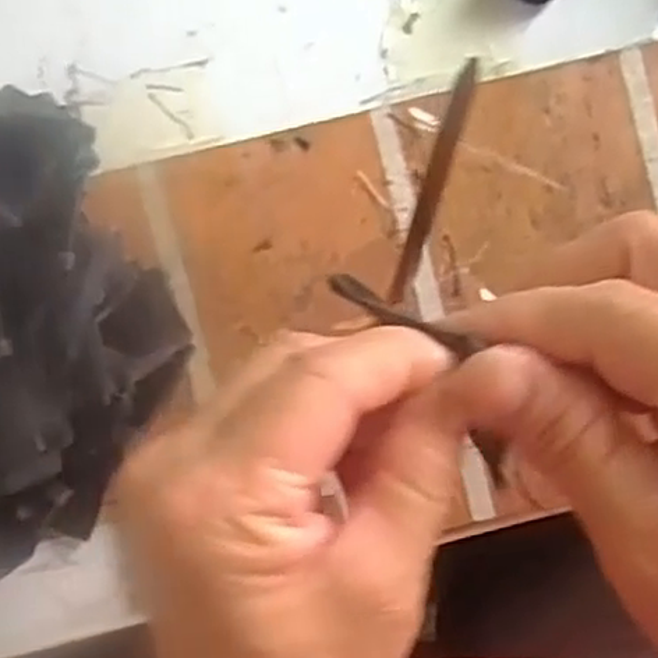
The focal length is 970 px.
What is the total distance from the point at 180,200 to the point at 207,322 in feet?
0.17

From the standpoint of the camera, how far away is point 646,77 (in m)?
0.42

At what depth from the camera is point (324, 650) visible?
0.19 m

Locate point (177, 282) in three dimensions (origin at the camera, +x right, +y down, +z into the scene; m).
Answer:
(-0.062, -0.018, 0.401)

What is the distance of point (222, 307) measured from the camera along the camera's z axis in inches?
15.77

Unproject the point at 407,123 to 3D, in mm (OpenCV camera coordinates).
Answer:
(33, -85, 417)

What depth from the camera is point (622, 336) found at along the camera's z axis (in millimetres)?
190

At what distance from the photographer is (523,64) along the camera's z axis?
0.43 metres

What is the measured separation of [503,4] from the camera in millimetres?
438

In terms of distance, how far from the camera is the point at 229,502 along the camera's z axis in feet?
0.59

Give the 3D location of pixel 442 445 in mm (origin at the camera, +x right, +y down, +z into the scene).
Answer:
(24, 25, 202)

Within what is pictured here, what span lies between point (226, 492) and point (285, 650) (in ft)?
0.11

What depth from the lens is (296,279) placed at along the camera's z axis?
1.327 feet

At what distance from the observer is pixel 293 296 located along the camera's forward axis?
1.324 feet

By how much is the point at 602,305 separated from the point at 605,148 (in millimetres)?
244
